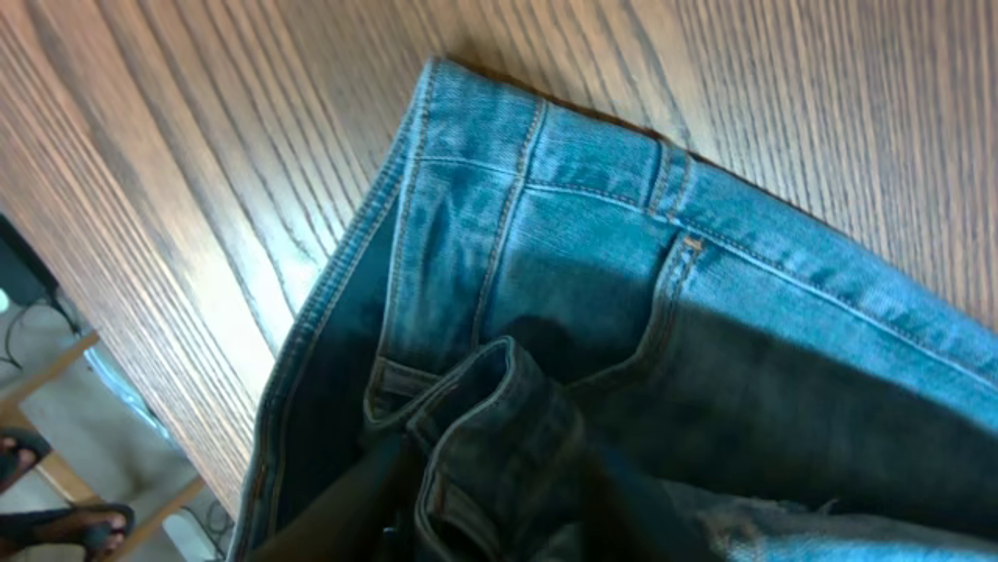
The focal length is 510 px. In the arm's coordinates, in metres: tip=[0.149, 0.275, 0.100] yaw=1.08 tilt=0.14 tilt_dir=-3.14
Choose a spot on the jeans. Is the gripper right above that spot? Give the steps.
Jeans: at (577, 302)
Spot straight below the gripper: (515, 290)
Error right in the picture ≈ 0.022 m
Error up in the picture ≈ -0.004 m
Picture right, in the arm's axes = (cos(yaw), sin(yaw)) = (cos(1.08), sin(1.08)) = (0.471, 0.882)
Picture up, in the arm's axes = (-sin(yaw), cos(yaw)) = (-0.882, 0.471)
Move = error right * picture right + error up * picture up = 0.022 * (0.471, 0.882) + (-0.004) * (-0.882, 0.471) = (0.014, 0.018) m
New position = tip + move = (0.149, 0.275) + (0.014, 0.018) = (0.163, 0.293) m
Distance to move = sqrt(0.014^2 + 0.018^2) = 0.023 m
Lined up (within 0.02 m)? 0.023 >= 0.02, so no
